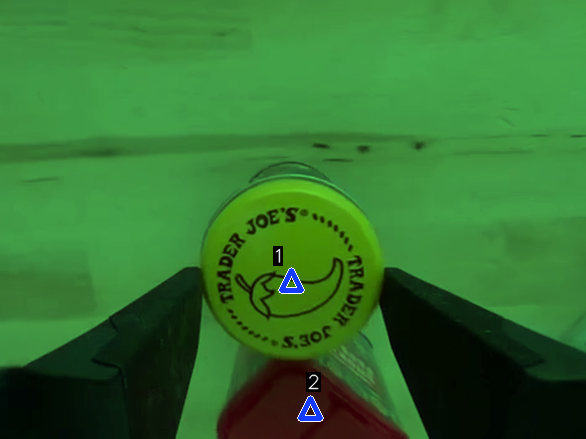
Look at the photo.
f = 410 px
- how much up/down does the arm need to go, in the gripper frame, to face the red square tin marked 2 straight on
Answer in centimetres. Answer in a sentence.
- Shift 5.7 cm down to line up.
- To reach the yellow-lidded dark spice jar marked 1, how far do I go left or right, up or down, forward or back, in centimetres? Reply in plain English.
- 0.2 cm to the left, 0.4 cm up and 0.5 cm back to reach the yellow-lidded dark spice jar marked 1.
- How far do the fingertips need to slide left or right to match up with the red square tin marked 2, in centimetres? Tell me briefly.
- Just about 0.8 cm to the right.
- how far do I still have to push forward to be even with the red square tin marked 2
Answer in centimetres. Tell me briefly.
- Close to 1.3 cm.
